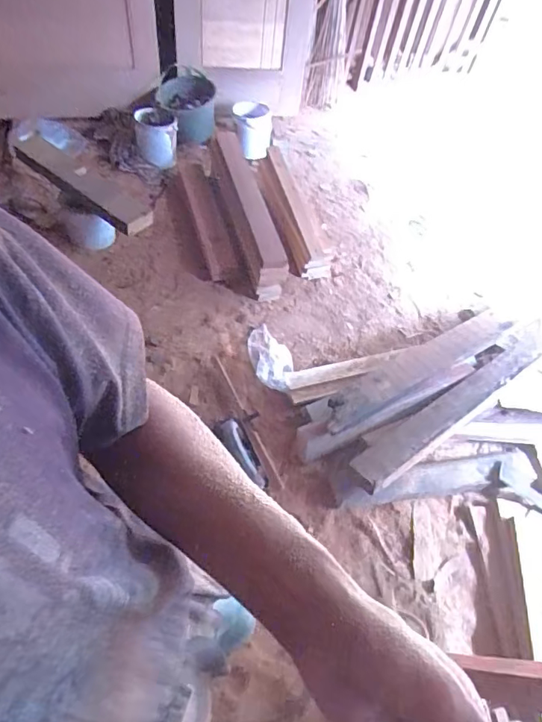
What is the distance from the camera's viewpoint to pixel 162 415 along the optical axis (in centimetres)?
37.8

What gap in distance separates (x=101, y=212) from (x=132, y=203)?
0.104 meters

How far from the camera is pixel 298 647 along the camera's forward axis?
0.311m

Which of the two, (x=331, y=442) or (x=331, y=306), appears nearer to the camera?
(x=331, y=442)

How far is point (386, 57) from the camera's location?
2241 millimetres

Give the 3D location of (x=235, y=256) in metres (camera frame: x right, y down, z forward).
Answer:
(-0.130, -0.381, 1.790)

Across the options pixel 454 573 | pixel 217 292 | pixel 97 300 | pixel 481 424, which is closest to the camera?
pixel 97 300

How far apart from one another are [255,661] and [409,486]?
0.621m

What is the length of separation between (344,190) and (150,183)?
2.877 feet

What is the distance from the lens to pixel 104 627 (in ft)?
0.892

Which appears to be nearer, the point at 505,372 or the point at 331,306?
the point at 505,372

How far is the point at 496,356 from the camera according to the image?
1630 mm

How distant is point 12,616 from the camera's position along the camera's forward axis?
0.652ft

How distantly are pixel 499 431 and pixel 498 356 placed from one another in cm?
24.8

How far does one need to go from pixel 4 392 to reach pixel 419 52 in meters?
2.467

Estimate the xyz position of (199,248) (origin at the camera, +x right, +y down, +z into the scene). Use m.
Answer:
(-0.267, -0.424, 1.834)

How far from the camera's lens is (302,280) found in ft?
6.195

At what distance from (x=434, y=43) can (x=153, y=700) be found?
2.485 metres

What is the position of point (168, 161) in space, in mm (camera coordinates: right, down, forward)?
(-403, -784, 1919)

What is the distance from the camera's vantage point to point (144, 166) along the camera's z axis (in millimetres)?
1933

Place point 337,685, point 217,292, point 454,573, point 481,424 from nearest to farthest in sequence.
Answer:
point 337,685, point 454,573, point 481,424, point 217,292

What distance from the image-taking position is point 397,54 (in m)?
2.143
